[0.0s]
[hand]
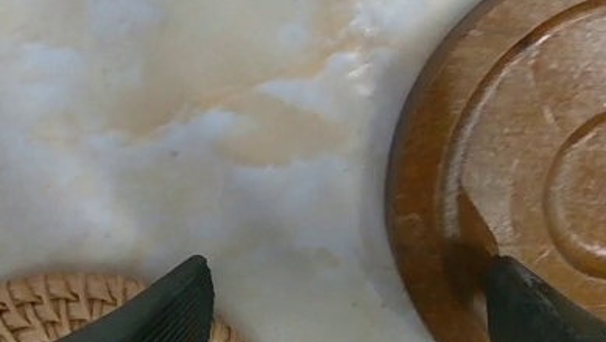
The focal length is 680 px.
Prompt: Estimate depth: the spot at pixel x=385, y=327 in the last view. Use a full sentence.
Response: Seen from the camera, the spot at pixel x=385, y=327 in the last view lies at a depth of 16.0 centimeters.

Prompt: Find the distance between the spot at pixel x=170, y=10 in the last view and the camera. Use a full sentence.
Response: Relative to the camera, the spot at pixel x=170, y=10 in the last view sits at a depth of 14.2 centimeters.

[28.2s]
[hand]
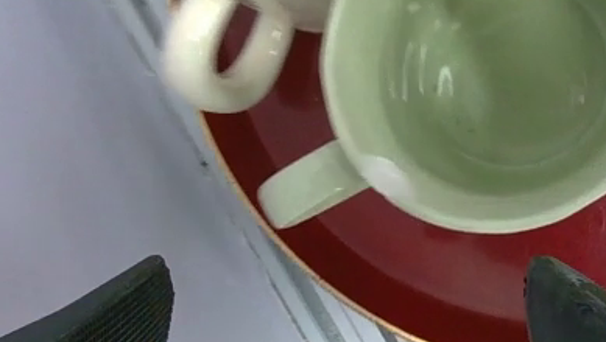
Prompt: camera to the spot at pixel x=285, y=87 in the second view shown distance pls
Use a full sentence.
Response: The camera's distance to the spot at pixel x=285, y=87 in the second view shown comes out to 28.3 centimeters.

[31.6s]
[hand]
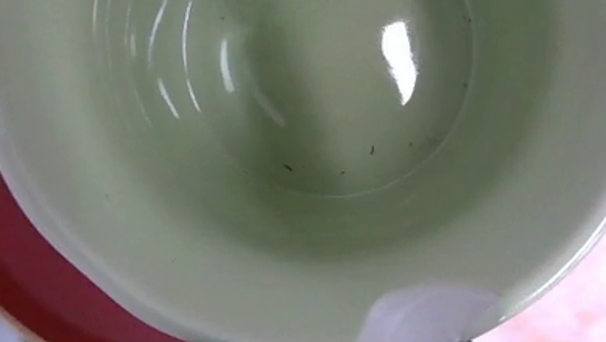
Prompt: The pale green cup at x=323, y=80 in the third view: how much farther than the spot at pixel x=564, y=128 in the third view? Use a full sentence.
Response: The depth of the pale green cup at x=323, y=80 in the third view exceeds that of the spot at pixel x=564, y=128 in the third view by 4.9 centimeters.

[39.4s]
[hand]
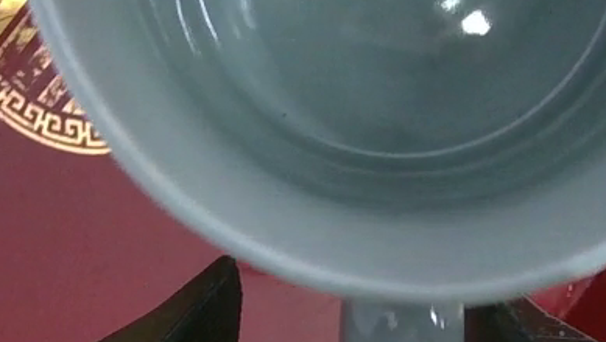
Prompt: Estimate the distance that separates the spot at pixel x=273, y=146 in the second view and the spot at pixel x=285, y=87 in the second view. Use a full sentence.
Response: The spot at pixel x=273, y=146 in the second view and the spot at pixel x=285, y=87 in the second view sit about 2.5 centimeters from each other.

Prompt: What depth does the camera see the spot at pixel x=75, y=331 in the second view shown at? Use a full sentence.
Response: Relative to the camera, the spot at pixel x=75, y=331 in the second view shown sits at a depth of 10.1 centimeters.

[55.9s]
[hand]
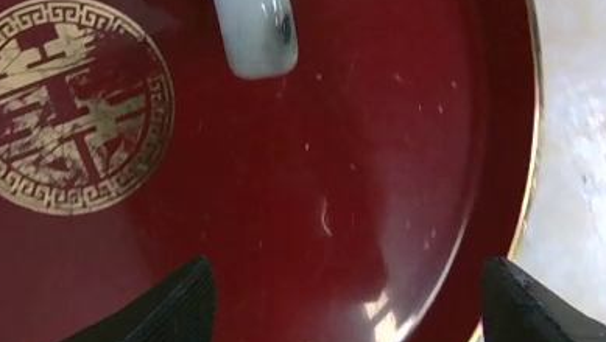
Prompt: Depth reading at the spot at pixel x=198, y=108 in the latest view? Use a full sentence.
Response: The estimated depth of the spot at pixel x=198, y=108 in the latest view from the camera is 22.5 centimeters.

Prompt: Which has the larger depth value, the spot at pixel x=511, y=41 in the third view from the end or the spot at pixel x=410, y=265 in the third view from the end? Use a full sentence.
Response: Checking the spot at pixel x=511, y=41 in the third view from the end against the spot at pixel x=410, y=265 in the third view from the end, the farther from the camera turns out to be the spot at pixel x=511, y=41 in the third view from the end.

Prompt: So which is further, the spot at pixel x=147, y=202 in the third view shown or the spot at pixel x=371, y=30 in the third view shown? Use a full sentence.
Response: Of the spot at pixel x=147, y=202 in the third view shown and the spot at pixel x=371, y=30 in the third view shown, the more distant from the viewpoint is the spot at pixel x=371, y=30 in the third view shown.

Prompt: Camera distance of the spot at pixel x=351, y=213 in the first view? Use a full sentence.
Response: The spot at pixel x=351, y=213 in the first view sits 15.3 centimeters from the camera.

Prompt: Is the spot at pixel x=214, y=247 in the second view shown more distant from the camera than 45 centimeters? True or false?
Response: False.

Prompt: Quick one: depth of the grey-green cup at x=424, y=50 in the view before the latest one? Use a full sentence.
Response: Seen from the camera, the grey-green cup at x=424, y=50 in the view before the latest one lies at a depth of 11.2 centimeters.

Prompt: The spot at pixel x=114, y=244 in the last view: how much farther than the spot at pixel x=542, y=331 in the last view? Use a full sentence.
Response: Along the optical axis, the spot at pixel x=114, y=244 in the last view is offset behind the spot at pixel x=542, y=331 in the last view by 12.5 centimeters.

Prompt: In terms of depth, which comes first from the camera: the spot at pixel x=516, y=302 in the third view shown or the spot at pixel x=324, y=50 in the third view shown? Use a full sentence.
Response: Of the two, the spot at pixel x=516, y=302 in the third view shown and the spot at pixel x=324, y=50 in the third view shown, the one nearest the camera is the spot at pixel x=516, y=302 in the third view shown.

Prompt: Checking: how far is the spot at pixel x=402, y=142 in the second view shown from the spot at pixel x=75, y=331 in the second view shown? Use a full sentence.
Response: The vector from the spot at pixel x=402, y=142 in the second view shown to the spot at pixel x=75, y=331 in the second view shown has a length of 12.0 centimeters.

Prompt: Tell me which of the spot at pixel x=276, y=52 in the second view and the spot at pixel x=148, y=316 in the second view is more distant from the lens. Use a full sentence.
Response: Seen from the camera, of the spot at pixel x=276, y=52 in the second view and the spot at pixel x=148, y=316 in the second view the further one is the spot at pixel x=276, y=52 in the second view.

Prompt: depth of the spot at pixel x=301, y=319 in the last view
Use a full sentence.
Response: Measured from the camera, the spot at pixel x=301, y=319 in the last view is 22.8 centimeters away.

